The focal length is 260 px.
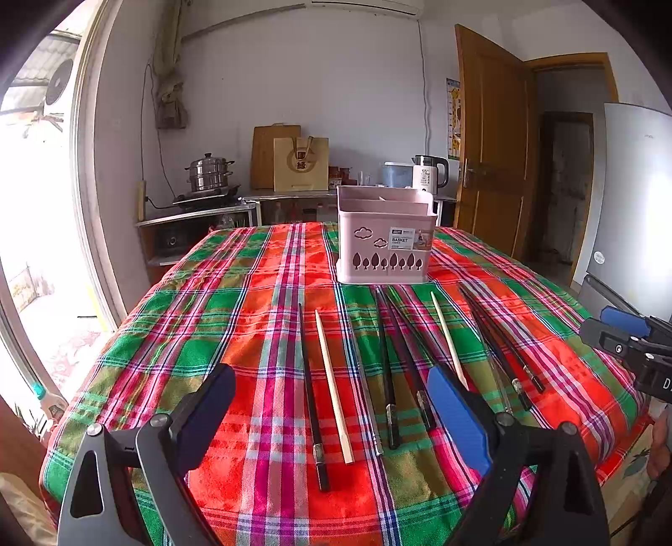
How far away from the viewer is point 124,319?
1.08 m

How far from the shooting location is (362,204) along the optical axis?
1.250ft

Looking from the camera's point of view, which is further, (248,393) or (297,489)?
(248,393)

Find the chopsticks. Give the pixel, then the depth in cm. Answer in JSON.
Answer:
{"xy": [331, 378], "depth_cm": 22.2}

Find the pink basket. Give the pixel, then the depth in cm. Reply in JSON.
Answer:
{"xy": [384, 239], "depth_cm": 36.4}

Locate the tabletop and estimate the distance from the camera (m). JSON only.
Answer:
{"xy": [210, 336], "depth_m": 0.272}

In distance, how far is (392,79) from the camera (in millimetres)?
1295

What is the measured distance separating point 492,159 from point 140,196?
2111 mm

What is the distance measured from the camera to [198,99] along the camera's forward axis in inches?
47.23

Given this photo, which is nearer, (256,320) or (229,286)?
(256,320)

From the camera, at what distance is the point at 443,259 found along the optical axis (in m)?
0.49

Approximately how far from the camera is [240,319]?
0.30 m

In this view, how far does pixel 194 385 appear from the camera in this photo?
20.6 centimetres

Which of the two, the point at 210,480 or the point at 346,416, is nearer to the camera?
the point at 210,480

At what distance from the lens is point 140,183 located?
40.92 inches

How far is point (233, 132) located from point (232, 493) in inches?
72.57

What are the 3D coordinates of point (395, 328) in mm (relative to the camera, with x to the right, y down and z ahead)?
(71, 40, 290)

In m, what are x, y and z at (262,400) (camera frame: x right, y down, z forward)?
(-0.059, 0.089, 0.198)

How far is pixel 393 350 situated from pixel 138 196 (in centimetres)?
153.3

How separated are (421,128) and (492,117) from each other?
549mm
